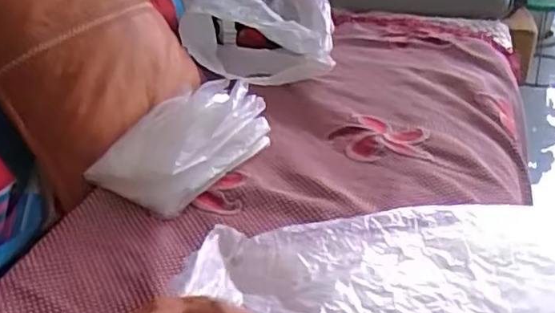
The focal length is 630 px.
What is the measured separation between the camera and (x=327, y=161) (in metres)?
0.881

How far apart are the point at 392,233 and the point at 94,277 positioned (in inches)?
13.03

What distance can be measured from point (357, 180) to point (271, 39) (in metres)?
0.398

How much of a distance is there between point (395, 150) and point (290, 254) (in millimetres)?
314

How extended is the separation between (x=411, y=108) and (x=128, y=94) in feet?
1.435

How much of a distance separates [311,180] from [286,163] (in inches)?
2.70

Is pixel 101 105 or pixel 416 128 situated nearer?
pixel 101 105

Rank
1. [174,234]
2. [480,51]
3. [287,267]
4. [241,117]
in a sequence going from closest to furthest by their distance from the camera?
[287,267]
[174,234]
[241,117]
[480,51]

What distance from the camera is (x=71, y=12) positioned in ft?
2.731

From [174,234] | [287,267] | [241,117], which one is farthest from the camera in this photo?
[241,117]

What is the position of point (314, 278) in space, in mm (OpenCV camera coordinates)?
(35, 115, 600)

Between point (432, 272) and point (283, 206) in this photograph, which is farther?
point (283, 206)

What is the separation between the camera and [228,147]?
2.731ft

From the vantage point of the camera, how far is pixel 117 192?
30.78 inches

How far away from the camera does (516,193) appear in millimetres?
830

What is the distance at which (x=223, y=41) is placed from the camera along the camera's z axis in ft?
3.760

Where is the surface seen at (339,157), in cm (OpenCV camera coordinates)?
(8.7, 0.1, 89.1)

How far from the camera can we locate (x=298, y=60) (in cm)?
110.1

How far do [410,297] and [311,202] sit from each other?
0.698 ft

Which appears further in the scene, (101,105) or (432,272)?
(101,105)

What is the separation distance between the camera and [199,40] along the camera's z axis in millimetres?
1112

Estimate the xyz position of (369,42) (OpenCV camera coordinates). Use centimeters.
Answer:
(17.6, -21.9, 119.2)

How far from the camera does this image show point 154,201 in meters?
0.775
